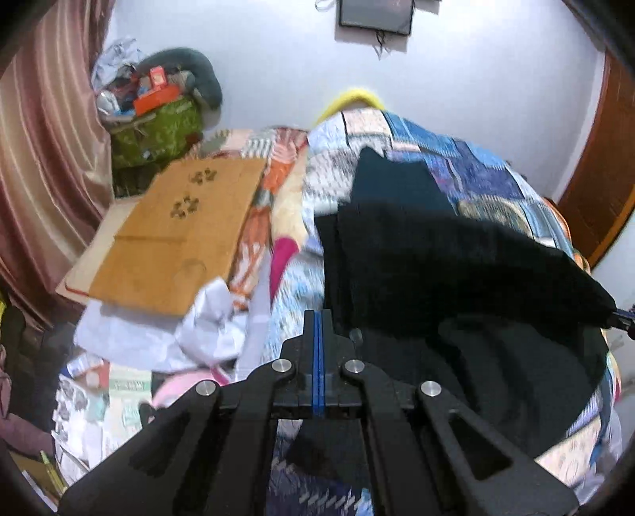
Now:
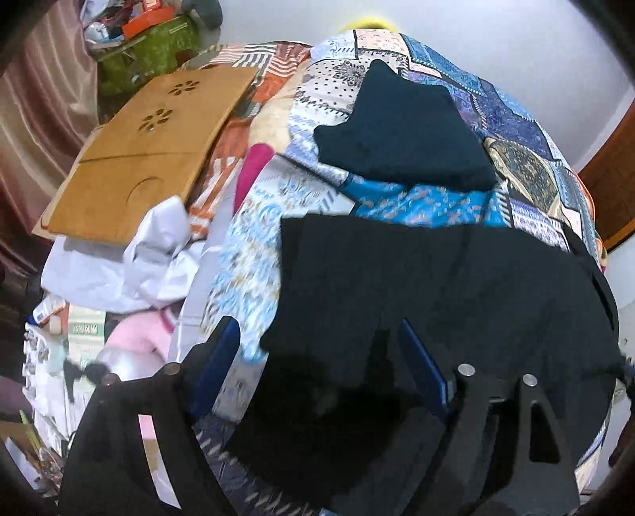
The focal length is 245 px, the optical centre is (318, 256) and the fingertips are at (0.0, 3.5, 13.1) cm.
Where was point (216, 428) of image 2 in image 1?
[275, 444]
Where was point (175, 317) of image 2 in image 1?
[226, 372]
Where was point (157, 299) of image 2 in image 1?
[212, 358]
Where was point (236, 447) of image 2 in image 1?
[293, 456]
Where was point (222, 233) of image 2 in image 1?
[263, 307]
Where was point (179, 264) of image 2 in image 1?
[228, 331]
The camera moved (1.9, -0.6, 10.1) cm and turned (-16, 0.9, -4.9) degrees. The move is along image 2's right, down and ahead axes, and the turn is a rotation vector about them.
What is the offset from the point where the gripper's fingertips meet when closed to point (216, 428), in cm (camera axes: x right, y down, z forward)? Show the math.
Same point in image 1: (275, 444)
Lens distortion: too large to triangulate
Depth by eye ≈ 15.3 cm
Right of the camera ≈ -8.5 cm
Down from the camera ≈ 14.3 cm
From the fingertips = (right, down, depth) − fingertips = (-8.5, 14.3, 15.3) − (0.0, 3.5, 13.1) = (-8.5, 10.8, 2.2) cm
Between the fingers? no
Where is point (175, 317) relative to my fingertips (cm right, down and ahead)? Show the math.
Same point in image 1: (226, 372)
Lens distortion: too large to triangulate
Depth by eye ≈ 25.9 cm
Right of the camera ≈ -17.8 cm
Down from the camera ≈ 7.6 cm
From the fingertips = (right, down, depth) − fingertips = (-17.8, 7.6, 25.9) − (0.0, 3.5, 13.1) = (-17.8, 4.1, 12.8) cm
Between the fingers? no
